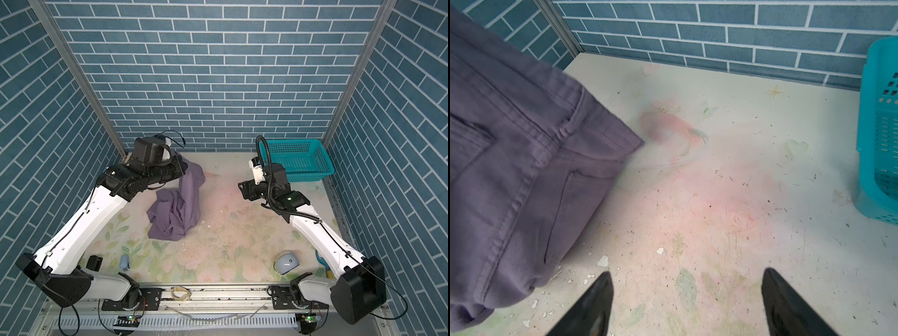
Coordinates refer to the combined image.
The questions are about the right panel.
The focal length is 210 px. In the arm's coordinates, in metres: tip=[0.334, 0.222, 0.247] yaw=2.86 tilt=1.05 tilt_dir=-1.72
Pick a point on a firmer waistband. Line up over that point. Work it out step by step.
Firmer waistband: pixel (603, 120)
Spot straight below the gripper: (721, 294)
Offset right in the picture ≈ -0.141 m
Offset up in the picture ≈ 0.205 m
Picture right, in the arm's axes = (cos(yaw), sin(yaw)) = (cos(2.86), sin(2.86)) = (-0.961, 0.278)
Picture up, in the arm's axes = (-sin(yaw), cos(yaw)) = (-0.278, -0.961)
Move = offset right * picture right + offset up * picture up = -0.141 * (-0.961, 0.278) + 0.205 * (-0.278, -0.961) = (0.079, -0.236) m
Target = tip + move = (0.334, 0.222) + (0.079, -0.236) = (0.413, -0.014) m
Distance to move = sqrt(0.079^2 + (-0.236)^2) = 0.249 m
Lined up to begin with (within 0.02 m)? 0.249 >= 0.02, so no
